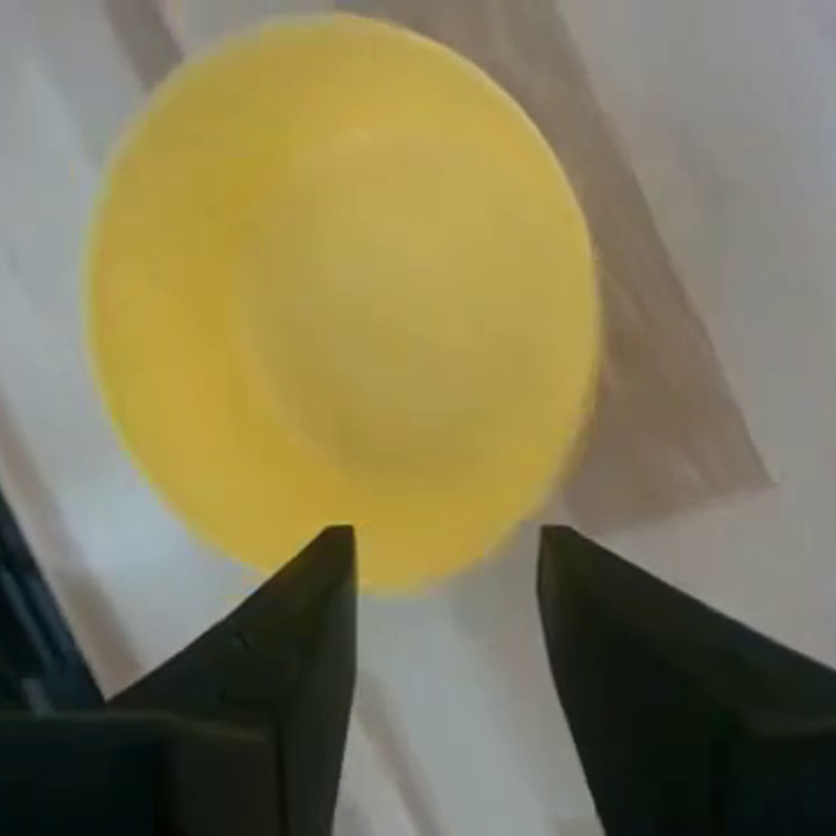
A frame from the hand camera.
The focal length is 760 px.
The yellow bowl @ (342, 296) closer than 8 cm to the fingertips? (Y/N)
Answer: N
